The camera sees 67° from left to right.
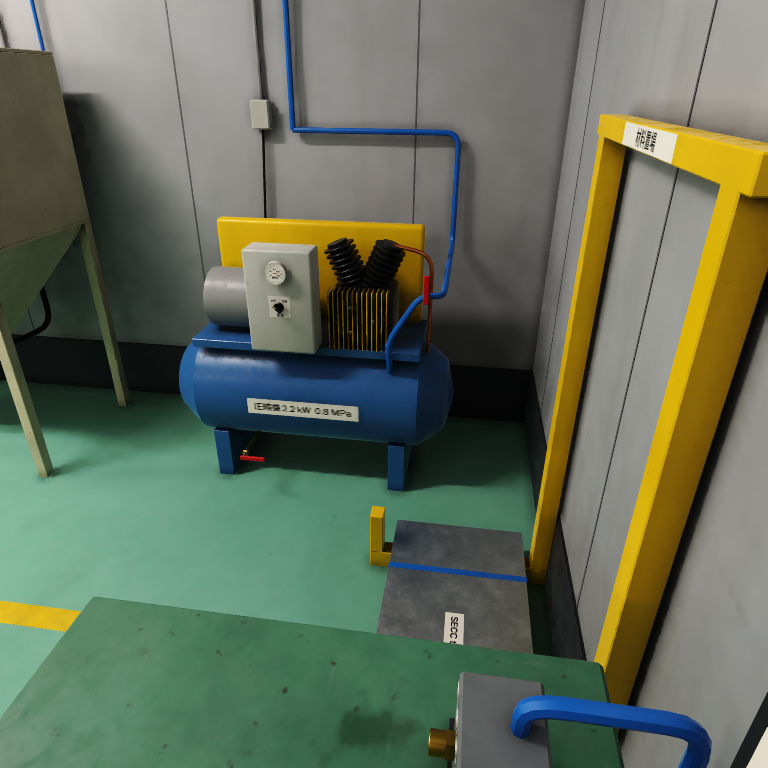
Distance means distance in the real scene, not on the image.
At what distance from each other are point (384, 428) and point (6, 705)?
1272mm

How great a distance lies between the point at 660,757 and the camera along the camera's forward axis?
2.625 feet

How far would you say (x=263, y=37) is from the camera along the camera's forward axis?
2.054 m

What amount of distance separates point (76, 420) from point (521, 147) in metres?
2.205

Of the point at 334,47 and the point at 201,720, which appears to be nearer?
the point at 201,720

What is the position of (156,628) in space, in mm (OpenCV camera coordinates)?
(-259, 279, 655)

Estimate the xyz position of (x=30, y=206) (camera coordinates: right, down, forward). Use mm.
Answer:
(-1243, -624, 2019)

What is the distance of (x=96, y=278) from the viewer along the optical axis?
2415 mm

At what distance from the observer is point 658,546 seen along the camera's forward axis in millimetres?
770

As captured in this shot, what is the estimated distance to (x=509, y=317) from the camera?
7.856 feet

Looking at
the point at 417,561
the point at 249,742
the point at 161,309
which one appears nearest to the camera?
the point at 249,742

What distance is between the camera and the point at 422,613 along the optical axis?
5.074 feet

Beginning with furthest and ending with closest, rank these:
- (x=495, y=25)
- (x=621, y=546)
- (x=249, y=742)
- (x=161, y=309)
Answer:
(x=161, y=309)
(x=495, y=25)
(x=621, y=546)
(x=249, y=742)

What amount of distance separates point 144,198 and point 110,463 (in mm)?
1099

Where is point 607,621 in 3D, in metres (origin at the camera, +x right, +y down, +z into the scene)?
(0.348, 0.370, 0.894)

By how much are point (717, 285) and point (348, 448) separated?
6.252ft

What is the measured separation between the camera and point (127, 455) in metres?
2.349

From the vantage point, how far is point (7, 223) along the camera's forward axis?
6.312 feet

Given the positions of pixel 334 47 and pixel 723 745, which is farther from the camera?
pixel 334 47

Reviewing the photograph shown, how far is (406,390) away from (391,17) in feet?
4.200

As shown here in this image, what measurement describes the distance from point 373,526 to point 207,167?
1.562 metres

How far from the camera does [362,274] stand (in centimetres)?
194.1
